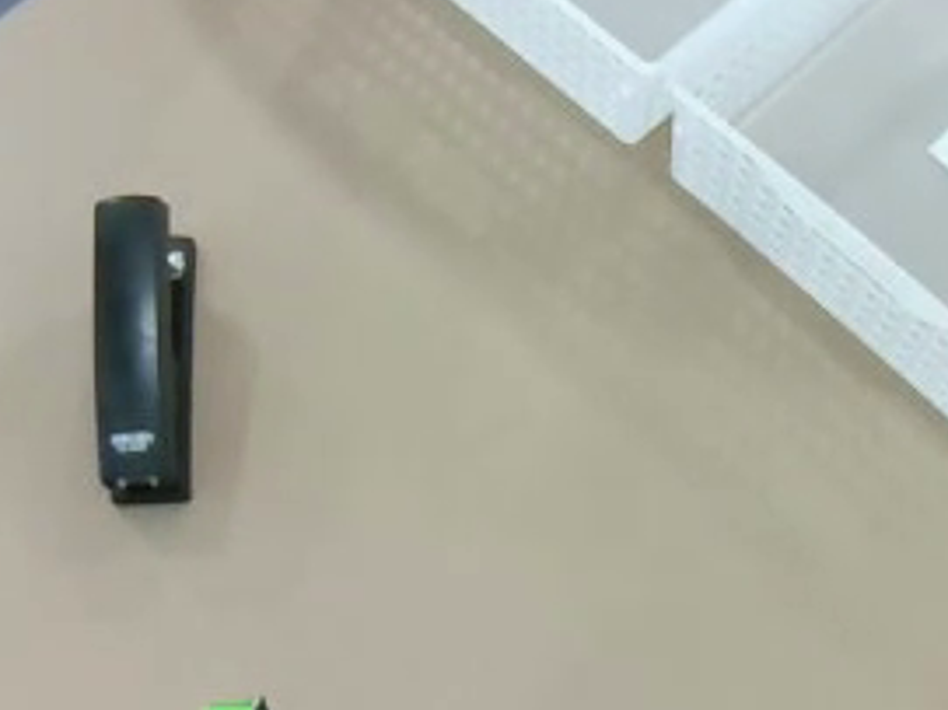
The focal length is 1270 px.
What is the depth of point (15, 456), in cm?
49.9
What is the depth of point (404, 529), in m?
0.50
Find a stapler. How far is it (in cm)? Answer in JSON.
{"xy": [138, 348], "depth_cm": 47.1}
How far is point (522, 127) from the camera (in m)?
0.58
